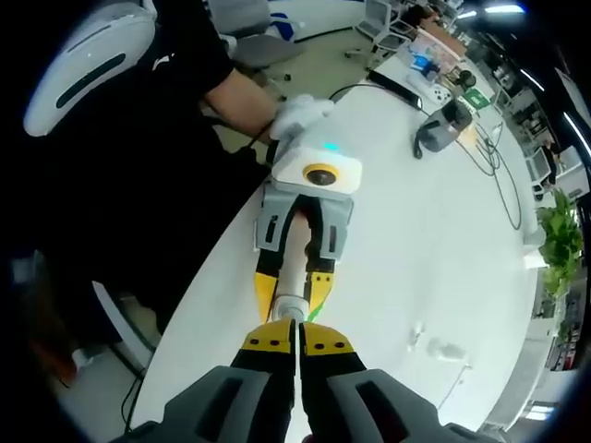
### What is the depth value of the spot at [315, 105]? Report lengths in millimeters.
Somewhere near 135 millimeters.

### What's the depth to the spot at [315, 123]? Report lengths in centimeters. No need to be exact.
Maybe 13 centimeters.

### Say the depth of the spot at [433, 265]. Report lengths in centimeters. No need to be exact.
Its depth is about 29 centimeters.

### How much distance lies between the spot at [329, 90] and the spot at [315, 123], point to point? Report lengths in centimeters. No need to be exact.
Roughly 169 centimeters.

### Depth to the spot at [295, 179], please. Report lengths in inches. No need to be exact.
6 inches from the camera.

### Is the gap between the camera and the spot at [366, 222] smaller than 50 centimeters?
Yes

